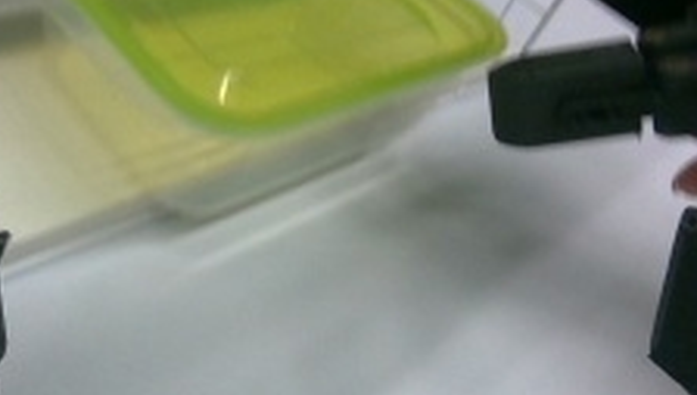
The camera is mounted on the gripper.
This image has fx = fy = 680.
In the comparison between pixel (29, 85) and pixel (682, 359), the closer to the camera is pixel (682, 359).
The camera is separated from pixel (45, 178) by 7.3 inches.
Looking through the camera, pixel (48, 194) is about 7.2 inches away.
Of the two, pixel (231, 381) and pixel (337, 331), the farther is pixel (337, 331).
The distance between the lens and pixel (421, 359) is 8.6 inches.
The estimated distance from pixel (29, 85) to pixel (337, 331) is 5.0 inches.
